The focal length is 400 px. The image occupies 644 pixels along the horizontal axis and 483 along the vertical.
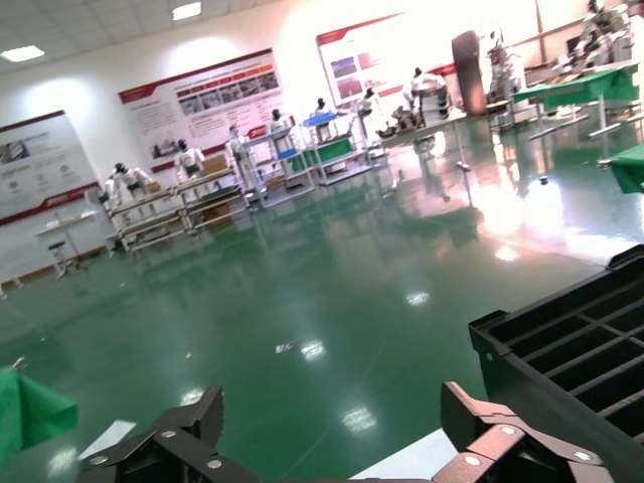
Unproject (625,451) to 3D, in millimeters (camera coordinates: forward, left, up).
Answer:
(362, -283, -196)

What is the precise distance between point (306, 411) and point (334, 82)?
688.5cm

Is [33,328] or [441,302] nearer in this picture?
[441,302]

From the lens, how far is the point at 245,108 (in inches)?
293.92

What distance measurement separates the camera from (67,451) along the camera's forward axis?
2062mm

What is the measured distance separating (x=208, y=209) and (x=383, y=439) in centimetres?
573.9

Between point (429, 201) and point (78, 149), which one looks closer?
point (429, 201)

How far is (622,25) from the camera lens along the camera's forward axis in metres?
4.77

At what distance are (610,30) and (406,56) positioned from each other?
355.0cm

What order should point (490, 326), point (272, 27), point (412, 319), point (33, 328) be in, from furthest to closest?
point (272, 27)
point (33, 328)
point (412, 319)
point (490, 326)

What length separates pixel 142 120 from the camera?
7.12 meters

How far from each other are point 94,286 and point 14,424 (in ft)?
13.58

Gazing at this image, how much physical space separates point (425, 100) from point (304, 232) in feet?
6.88

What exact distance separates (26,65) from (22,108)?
2.282ft

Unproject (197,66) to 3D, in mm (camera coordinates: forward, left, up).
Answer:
(7124, 2208, 3136)

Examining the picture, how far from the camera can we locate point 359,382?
188.7 centimetres

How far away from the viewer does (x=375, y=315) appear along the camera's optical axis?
2428 millimetres

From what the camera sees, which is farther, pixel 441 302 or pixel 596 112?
pixel 596 112

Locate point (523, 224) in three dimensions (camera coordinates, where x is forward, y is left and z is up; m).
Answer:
(2.987, -1.555, 0.113)

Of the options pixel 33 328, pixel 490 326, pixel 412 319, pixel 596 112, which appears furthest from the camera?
pixel 596 112

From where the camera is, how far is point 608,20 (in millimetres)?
4942

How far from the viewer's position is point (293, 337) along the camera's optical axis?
8.128 ft

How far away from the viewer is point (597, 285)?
1.964 ft
